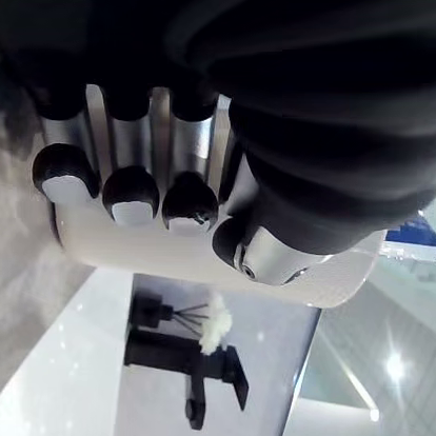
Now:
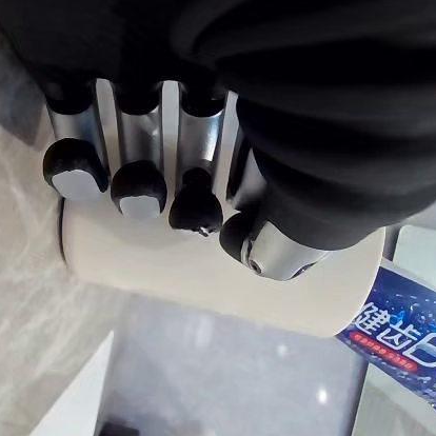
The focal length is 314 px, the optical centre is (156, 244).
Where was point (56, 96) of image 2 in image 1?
on the gripper
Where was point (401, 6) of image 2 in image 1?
on the gripper
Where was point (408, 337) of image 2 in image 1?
hidden
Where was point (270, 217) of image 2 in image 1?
on the gripper
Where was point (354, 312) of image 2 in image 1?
hidden
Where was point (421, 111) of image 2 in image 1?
on the gripper
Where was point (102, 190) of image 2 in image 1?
on the gripper
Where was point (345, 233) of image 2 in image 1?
on the gripper
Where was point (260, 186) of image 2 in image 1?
on the gripper
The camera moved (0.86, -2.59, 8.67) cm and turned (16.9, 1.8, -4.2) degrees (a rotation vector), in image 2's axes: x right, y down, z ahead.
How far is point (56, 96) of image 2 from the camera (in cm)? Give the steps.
In image 1: it moves with the camera, so can't triangulate
Depth by eye ~ 8.4 cm
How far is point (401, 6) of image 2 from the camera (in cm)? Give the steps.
In image 1: it moves with the camera, so can't triangulate
Depth by eye ~ 3.4 cm
